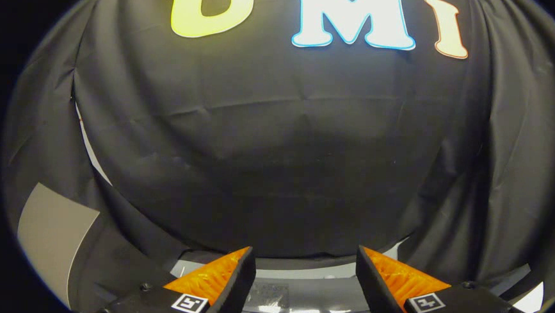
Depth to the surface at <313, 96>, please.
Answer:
58.5 cm
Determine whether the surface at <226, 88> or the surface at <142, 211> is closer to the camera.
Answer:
The surface at <226, 88>
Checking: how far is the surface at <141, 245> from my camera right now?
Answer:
81.4 cm
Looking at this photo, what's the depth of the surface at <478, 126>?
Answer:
50.5 cm
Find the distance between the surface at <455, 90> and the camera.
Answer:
51.2 cm
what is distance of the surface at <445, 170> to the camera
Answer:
71.4 cm
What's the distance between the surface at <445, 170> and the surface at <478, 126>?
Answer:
29.9 cm
